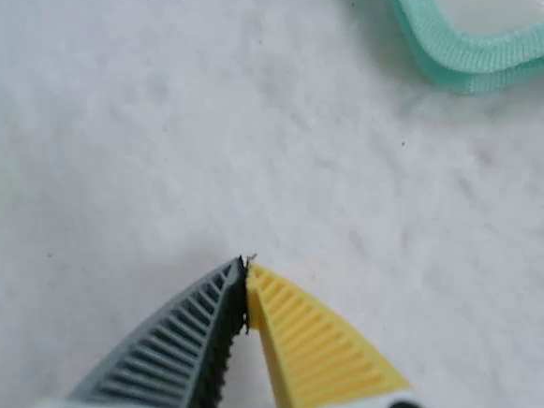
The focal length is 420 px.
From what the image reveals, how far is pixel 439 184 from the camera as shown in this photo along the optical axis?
0.134 meters

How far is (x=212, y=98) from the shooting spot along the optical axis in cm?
15.8

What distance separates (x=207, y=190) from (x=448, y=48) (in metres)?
0.091

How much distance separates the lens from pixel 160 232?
15.5 centimetres

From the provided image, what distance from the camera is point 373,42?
0.480 feet

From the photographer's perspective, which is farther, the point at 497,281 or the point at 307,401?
the point at 497,281

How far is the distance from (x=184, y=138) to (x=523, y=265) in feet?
0.393

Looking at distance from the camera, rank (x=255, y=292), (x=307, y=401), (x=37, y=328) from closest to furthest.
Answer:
(x=307, y=401)
(x=255, y=292)
(x=37, y=328)

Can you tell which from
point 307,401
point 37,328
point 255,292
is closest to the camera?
point 307,401

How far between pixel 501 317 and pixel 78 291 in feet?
0.473

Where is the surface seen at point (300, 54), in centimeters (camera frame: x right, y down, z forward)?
(1.0, -5.4, 15.2)

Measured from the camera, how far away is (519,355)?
0.123 meters

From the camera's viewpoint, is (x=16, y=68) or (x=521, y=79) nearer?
(x=521, y=79)

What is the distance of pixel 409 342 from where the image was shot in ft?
0.427

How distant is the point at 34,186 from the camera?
6.69 inches

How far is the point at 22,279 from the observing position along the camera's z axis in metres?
0.166

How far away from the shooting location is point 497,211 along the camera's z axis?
0.129 metres

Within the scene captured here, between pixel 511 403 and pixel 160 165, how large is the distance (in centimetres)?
13.7

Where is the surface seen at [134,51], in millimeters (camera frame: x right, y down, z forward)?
(-54, -60, 168)

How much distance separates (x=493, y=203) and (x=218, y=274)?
3.39 inches

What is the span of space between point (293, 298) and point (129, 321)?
72mm

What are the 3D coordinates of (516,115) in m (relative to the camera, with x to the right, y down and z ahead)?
(0.076, -0.028, 0.131)

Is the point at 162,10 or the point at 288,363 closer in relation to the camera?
the point at 288,363
